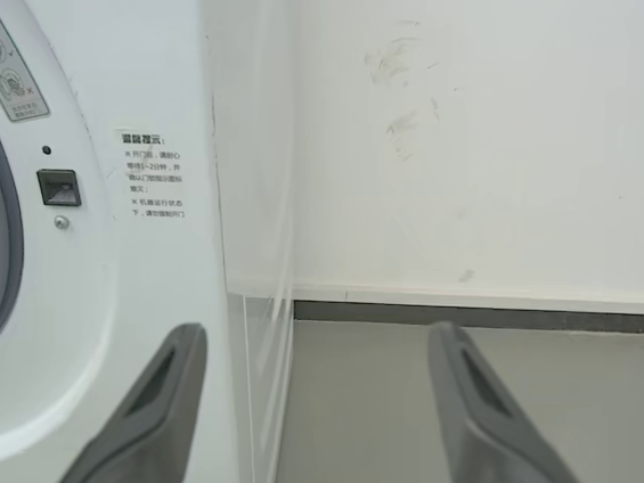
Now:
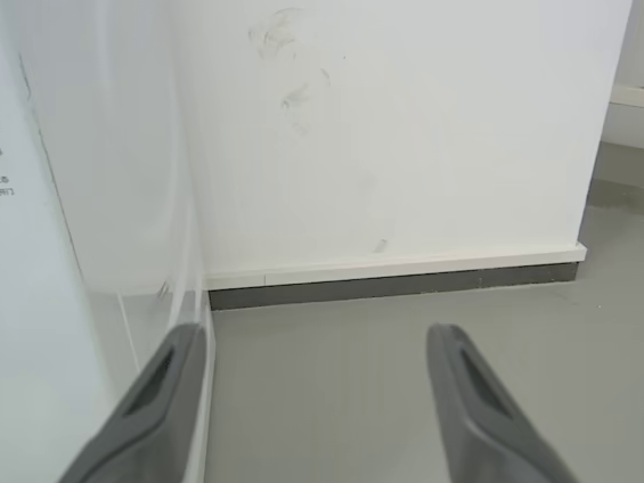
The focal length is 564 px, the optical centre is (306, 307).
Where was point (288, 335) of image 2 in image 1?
[364, 353]
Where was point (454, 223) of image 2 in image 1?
[544, 262]
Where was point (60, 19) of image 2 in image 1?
[236, 58]
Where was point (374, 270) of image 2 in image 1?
[456, 299]
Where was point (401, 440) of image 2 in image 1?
hidden
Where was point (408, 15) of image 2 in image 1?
[527, 54]
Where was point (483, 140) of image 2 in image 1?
[586, 183]
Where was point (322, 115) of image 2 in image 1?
[426, 143]
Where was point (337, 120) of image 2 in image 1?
[441, 149]
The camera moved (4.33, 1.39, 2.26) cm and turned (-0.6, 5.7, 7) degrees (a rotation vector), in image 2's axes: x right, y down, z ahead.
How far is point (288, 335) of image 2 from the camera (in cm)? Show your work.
In image 1: (364, 353)
Lens distortion: small
Corrected for the turn = (364, 353) rotated by (0.6, -5.7, -7) degrees = (313, 343)
Parallax in x = 313 - 288 = 25 px
Pixels from centre = 313 - 306 = 7 px
Depth = (focal length × move right - pixels from centre × move ahead) / parallax = (564 × 4.33 - 7 × 2.26) / 25 = (2442.12 - 15.82) / 25 = 2426.3 / 25 = 97.1 cm
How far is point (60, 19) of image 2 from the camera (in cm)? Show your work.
In image 1: (236, 58)
Lens distortion: small
Corrected for the turn = (236, 58) rotated by (0.6, -5.7, -7) degrees = (147, 60)
Parallax in x = 147 - 60 = 87 px
Pixels from centre = 147 - 306 = -159 px
Depth = (focal length × move right - pixels from centre × move ahead) / parallax = (564 × 4.33 - (-159) × 2.26) / 87 = (2442.12 - (-359.34)) / 87 = 2801.46 / 87 = 32.2 cm
